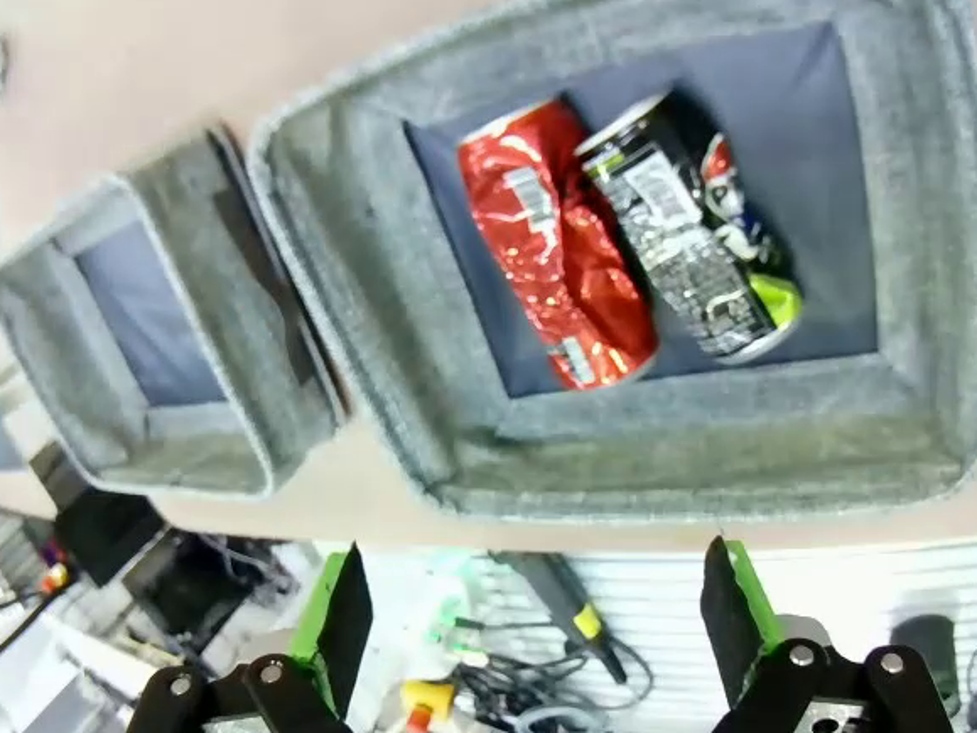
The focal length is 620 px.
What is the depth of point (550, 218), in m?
0.244
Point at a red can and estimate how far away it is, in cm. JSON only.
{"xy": [545, 225], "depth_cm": 24.6}
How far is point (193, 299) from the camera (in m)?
0.321
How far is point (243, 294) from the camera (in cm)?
35.5
